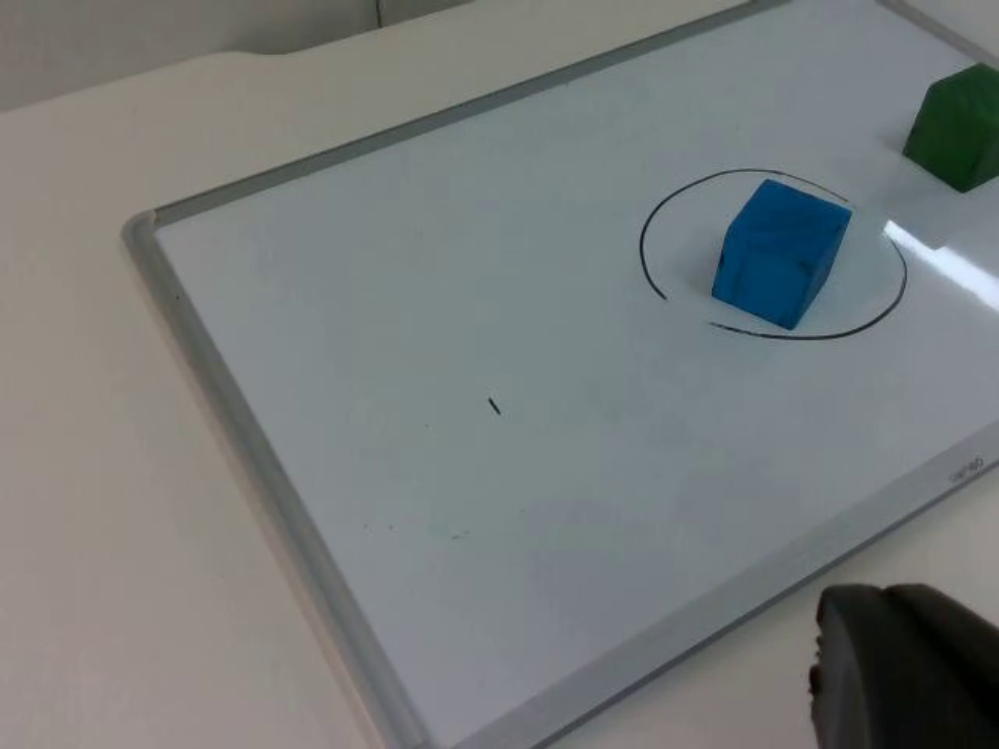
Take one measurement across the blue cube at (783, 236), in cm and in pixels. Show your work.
Real span ≈ 6.8 cm
Edge pixels: (752, 314), (802, 191)
Apparent span = √((802 − 752)² + (314 − 191)²) = 133 px
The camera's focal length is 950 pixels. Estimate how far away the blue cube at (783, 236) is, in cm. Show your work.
Distance = focal length × real span ÷ apparent span = 950 × 6.8 ÷ 133 = 48.6 cm
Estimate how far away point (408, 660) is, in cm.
40.0
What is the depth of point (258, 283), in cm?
54.6
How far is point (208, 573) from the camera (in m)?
0.43
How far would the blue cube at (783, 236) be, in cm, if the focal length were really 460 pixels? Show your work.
Distance = focal length × real span ÷ apparent span = 460 × 6.8 ÷ 133 = 23.5 cm
